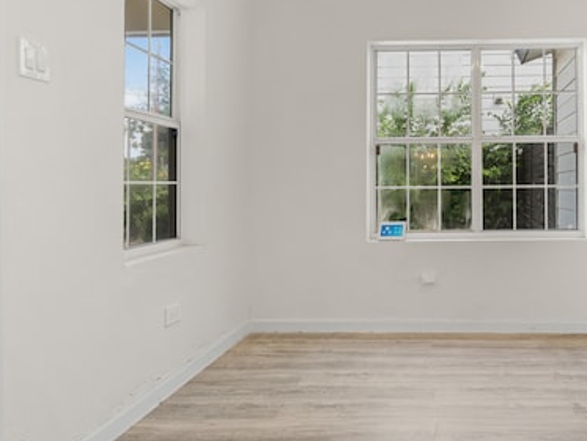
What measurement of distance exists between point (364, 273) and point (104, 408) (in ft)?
8.10

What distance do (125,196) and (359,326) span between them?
2.26 meters

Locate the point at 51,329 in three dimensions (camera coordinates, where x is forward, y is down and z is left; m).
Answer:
(2.52, 0.39, 0.87)

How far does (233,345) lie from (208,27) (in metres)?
2.13

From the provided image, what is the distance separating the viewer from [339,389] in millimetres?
3564

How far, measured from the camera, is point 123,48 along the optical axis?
3.04 meters

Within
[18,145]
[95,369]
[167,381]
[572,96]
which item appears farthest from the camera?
[572,96]

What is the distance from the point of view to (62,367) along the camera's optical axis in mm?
2603

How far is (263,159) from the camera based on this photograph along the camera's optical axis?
503 centimetres

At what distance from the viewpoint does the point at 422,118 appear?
5039 mm

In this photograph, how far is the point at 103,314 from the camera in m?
2.90

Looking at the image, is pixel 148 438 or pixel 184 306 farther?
pixel 184 306

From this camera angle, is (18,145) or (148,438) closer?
(18,145)

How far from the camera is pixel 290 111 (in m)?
4.99

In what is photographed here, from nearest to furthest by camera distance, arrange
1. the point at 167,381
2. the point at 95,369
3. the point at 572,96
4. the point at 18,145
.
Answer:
the point at 18,145, the point at 95,369, the point at 167,381, the point at 572,96

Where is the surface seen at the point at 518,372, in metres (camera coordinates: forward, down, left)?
(3.77, 0.89, -1.32)

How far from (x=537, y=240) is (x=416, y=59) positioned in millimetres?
1681

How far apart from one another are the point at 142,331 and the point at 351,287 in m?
2.07

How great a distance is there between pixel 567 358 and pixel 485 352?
0.52 meters

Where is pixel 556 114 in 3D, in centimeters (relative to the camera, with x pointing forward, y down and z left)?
(488, -82, -204)

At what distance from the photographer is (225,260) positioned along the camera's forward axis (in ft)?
14.7

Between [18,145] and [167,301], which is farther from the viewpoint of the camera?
[167,301]

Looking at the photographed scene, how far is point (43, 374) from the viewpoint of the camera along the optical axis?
2.49 m
